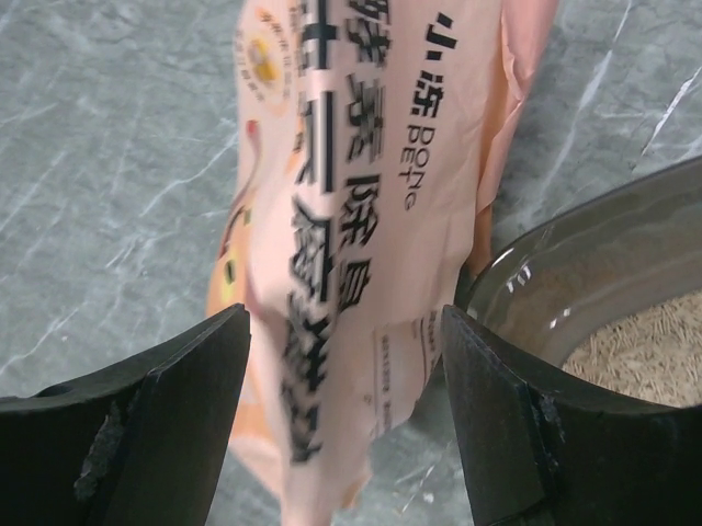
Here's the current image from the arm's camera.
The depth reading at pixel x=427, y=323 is 19.4 cm.
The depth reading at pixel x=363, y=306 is 15.0 cm.
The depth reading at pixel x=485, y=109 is 16.3 cm.
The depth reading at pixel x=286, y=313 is 14.3 cm.
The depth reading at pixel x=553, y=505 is 6.7 cm.
